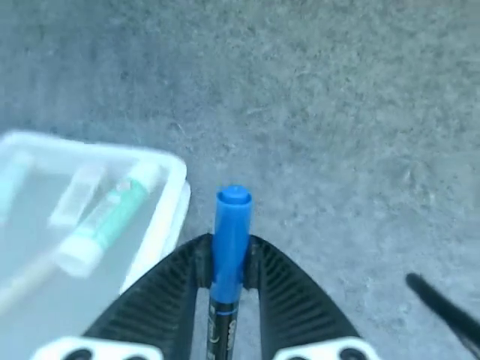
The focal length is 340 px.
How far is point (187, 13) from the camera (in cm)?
23.3
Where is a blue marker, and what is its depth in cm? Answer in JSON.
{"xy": [234, 199], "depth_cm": 11.4}
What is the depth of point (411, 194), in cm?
22.7
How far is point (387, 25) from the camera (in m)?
0.23
